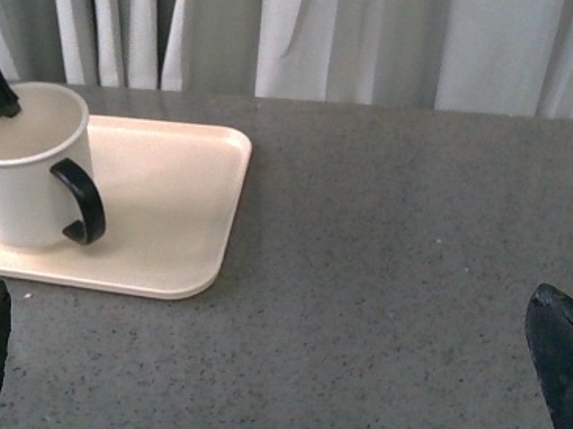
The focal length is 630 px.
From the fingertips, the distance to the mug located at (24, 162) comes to 33cm.
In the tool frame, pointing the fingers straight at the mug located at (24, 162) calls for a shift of 14cm left and 13cm down.
